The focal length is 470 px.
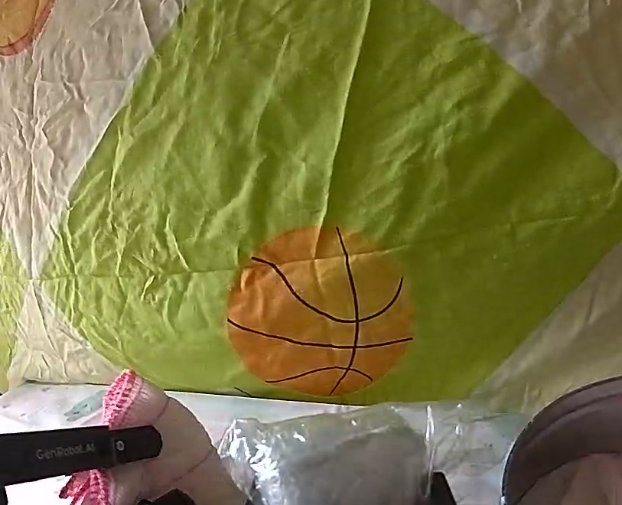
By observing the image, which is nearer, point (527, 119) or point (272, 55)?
point (527, 119)

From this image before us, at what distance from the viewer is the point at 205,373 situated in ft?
1.345

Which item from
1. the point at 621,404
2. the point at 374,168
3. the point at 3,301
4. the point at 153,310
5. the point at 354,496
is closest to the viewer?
the point at 354,496

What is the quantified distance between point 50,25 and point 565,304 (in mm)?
531

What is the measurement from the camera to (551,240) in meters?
0.286

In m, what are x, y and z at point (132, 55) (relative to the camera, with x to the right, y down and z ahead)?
(-0.150, -0.175, 0.358)

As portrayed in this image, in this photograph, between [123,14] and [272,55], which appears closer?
[272,55]

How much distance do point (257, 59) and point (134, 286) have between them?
8.63 inches

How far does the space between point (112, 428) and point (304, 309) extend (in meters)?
0.169

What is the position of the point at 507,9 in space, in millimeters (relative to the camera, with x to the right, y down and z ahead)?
(120, -167, 260)

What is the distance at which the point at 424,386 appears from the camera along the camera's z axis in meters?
0.353

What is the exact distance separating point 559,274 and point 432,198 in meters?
0.104

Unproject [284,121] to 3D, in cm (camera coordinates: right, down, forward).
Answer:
(-1.9, -9.4, 32.4)

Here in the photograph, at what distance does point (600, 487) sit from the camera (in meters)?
0.191

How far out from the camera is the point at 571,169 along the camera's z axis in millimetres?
269

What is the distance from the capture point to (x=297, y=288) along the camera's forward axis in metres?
0.343

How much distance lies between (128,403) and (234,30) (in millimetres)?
268

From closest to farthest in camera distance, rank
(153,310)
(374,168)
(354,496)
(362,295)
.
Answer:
(354,496) → (374,168) → (362,295) → (153,310)

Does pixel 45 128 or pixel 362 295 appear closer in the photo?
pixel 362 295

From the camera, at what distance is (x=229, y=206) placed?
1.146 feet

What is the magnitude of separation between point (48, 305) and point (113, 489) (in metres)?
0.321

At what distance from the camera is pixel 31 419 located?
426 mm

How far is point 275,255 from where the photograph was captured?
0.346m
